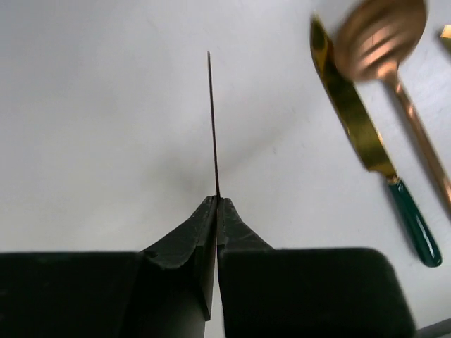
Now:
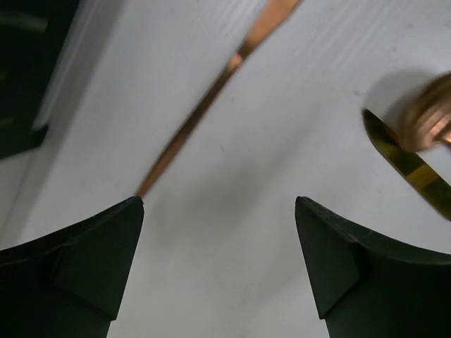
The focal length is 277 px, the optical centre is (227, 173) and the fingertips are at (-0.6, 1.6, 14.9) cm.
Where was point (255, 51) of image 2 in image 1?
out of view
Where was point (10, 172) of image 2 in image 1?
out of view
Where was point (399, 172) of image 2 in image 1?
[331, 102]
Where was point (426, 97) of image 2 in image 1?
[370, 10]
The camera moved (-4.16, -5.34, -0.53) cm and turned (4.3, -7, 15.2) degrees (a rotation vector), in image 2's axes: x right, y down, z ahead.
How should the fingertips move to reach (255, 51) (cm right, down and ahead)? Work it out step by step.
Same point in image 1: out of view, so can't triangulate
Estimated depth: about 16.5 cm
Right of the camera = (x - centre x) * depth / focal length = (255 - 227) * 16.5 / 277 = 1.7 cm
Down from the camera = (y - centre y) * depth / focal length = (51 - 173) * 16.5 / 277 = -7.3 cm
Offset = (right, down, depth) - fingertips = (1.7, -7.3, 16.5) - (-0.6, 1.6, 14.9) = (2.3, -8.9, 1.6) cm
Between the fingers? no
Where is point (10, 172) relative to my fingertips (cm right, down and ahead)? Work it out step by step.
Same point in image 1: out of view, so can't triangulate
Estimated depth: about 19.5 cm
Right of the camera: about -15.5 cm
Down from the camera: about -0.1 cm
Offset = (right, down, depth) - fingertips = (-15.5, -0.1, 19.5) - (-0.6, 1.6, 14.9) = (-14.9, -1.7, 4.6) cm
Between the fingers? no
